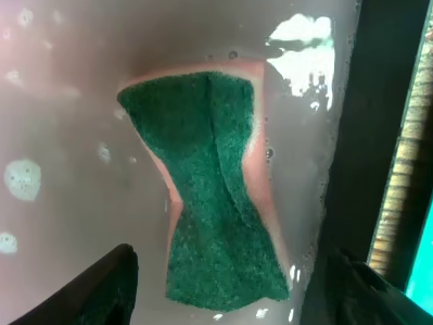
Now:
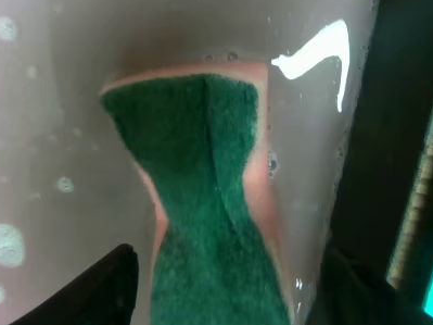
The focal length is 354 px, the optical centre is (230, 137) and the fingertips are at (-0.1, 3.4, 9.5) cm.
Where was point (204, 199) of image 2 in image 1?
[210, 181]
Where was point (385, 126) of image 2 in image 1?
[368, 113]
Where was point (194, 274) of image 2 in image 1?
[204, 247]
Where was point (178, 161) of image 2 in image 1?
[186, 148]
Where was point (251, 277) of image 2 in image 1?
[252, 249]
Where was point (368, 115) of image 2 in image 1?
[355, 102]
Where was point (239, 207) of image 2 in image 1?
[239, 187]
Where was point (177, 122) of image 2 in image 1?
[185, 114]
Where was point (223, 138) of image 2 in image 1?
[224, 128]
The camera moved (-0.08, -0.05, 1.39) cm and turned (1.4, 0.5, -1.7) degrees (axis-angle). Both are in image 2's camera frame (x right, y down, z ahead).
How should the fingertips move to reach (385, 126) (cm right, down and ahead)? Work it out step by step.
Same point in image 1: (368, 113)
Lens distortion: small
Without the rotation = (368, 113) rotated by (-1.4, -0.5, 1.7) degrees = (365, 126)
Shift in x = 365 - 385 = -20 px
Pixels from centre = 365 - 230 = 135 px
Depth = (focal length · move right - pixels from centre · move ahead) / shift = (354 · (-0.08) - 135 · 1.39) / (-20) = (-28.32 - 187.65) / (-20) = -215.97 / (-20) = 10.8 cm
Right of the camera = (x - centre x) · depth / focal length = (385 - 230) · 10.8 / 354 = 4.7 cm
Down from the camera = (y - centre y) · depth / focal length = (126 - 137) · 10.8 / 354 = -0.3 cm
Offset = (right, down, depth) - fingertips = (4.7, -0.3, 10.8) - (-0.1, 3.4, 9.5) = (4.8, -3.7, 1.3) cm
Between the fingers? no
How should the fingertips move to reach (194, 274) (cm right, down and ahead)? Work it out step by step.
Same point in image 1: (204, 247)
Lens distortion: small
Without the rotation = (204, 247) rotated by (-1.4, -0.5, 1.7) degrees = (197, 256)
Shift in y = 256 - 274 = -18 px
Pixels from centre = 256 - 137 = 119 px
Depth = (focal length · move down - pixels from centre · move ahead) / shift = (354 · (-0.05) - 119 · 1.39) / (-18) = (-17.7 - 165.41) / (-18) = -183.11 / (-18) = 10.2 cm
Right of the camera = (x - centre x) · depth / focal length = (194 - 230) · 10.2 / 354 = -1.0 cm
Down from the camera = (y - centre y) · depth / focal length = (274 - 137) · 10.2 / 354 = 3.9 cm
Offset = (right, down, depth) - fingertips = (-1.0, 3.9, 10.2) - (-0.1, 3.4, 9.5) = (-0.9, 0.5, 0.7) cm
Between the fingers? yes
